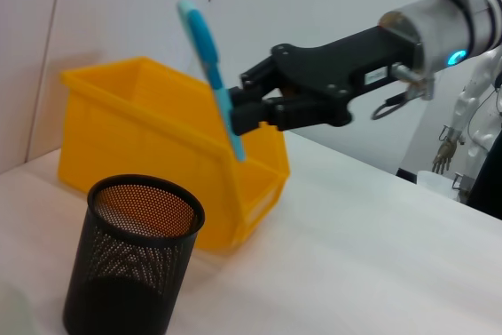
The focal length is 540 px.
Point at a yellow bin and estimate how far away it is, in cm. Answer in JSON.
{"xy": [142, 118], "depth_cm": 49.5}
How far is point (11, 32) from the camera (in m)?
0.481
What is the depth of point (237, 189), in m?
0.485
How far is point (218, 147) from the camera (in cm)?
47.4
